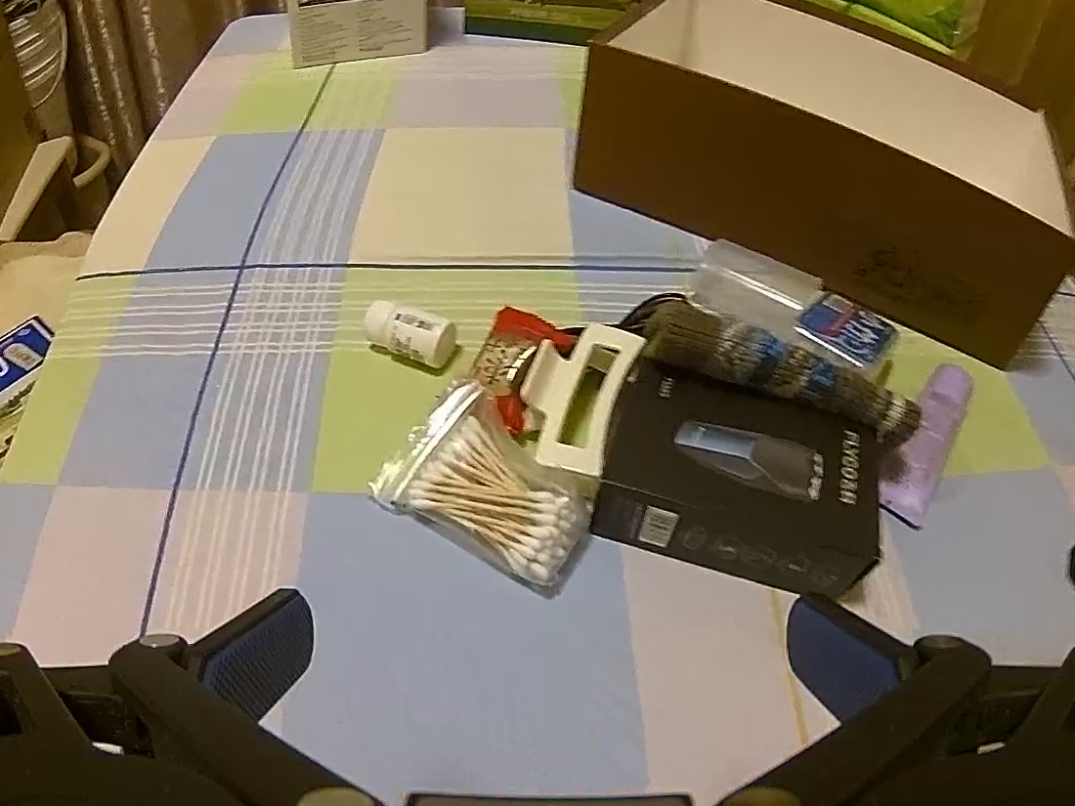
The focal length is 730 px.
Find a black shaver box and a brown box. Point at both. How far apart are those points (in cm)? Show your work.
Black shaver box: pixel (718, 477), depth ≈ 31.1 cm
Brown box: pixel (762, 120), depth ≈ 40.3 cm
Offset across the image ≈ 21.4 cm
Depth offset = 40.3 - 31.1 = 9.2 cm
Distance = √(offset across the image² + depth offset²) = √(21.4² + 9.2²) = 23.3 cm
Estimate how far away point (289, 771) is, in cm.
6.5
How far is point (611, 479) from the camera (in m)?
0.31
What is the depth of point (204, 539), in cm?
31.8
